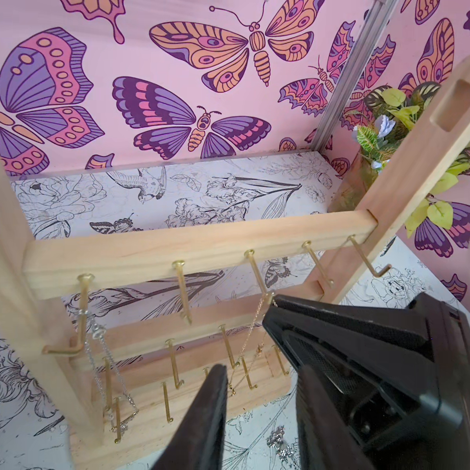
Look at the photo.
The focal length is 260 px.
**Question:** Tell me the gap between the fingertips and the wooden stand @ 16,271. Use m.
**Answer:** About 0.100m from the wooden stand @ 16,271.

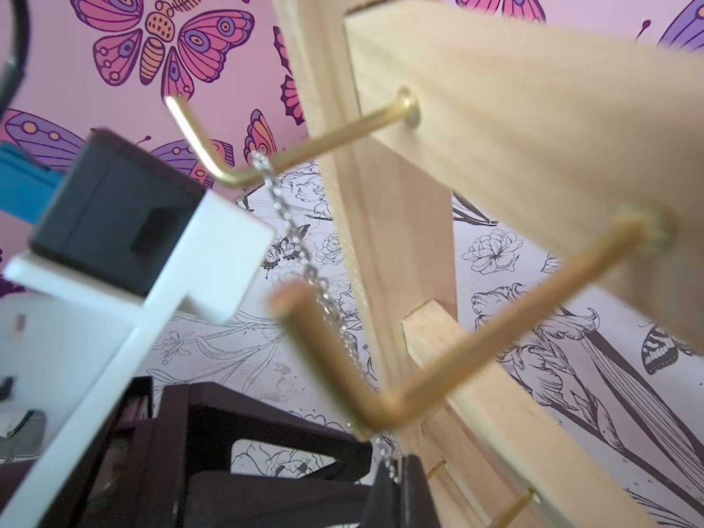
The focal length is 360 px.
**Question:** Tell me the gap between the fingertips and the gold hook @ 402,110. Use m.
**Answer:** About 0.086m from the gold hook @ 402,110.

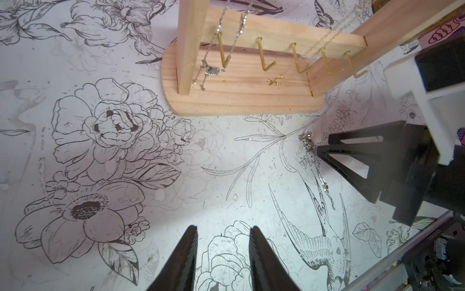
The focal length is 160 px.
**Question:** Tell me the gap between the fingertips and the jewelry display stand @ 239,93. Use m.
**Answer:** About 0.175m from the jewelry display stand @ 239,93.

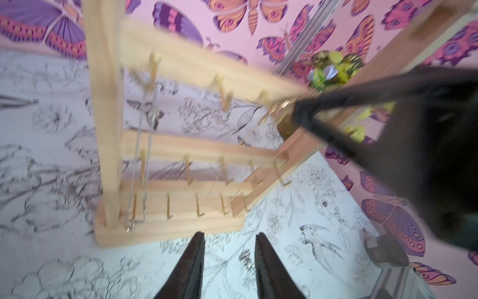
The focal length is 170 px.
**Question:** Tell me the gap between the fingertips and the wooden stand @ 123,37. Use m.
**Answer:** About 0.124m from the wooden stand @ 123,37.

